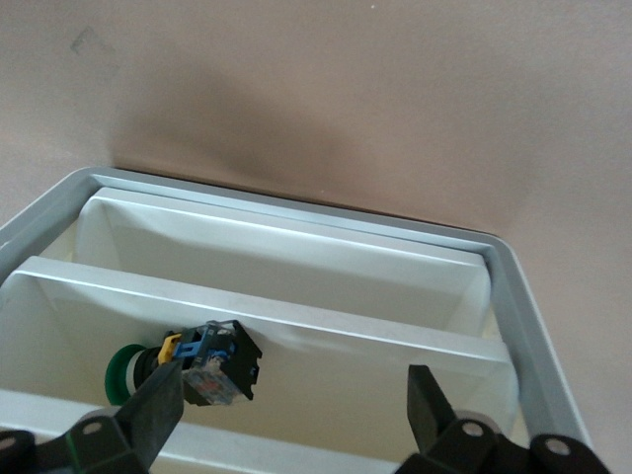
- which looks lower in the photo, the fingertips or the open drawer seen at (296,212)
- the fingertips
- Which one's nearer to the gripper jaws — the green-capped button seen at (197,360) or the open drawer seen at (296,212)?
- the green-capped button
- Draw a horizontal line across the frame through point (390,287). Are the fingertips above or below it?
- below
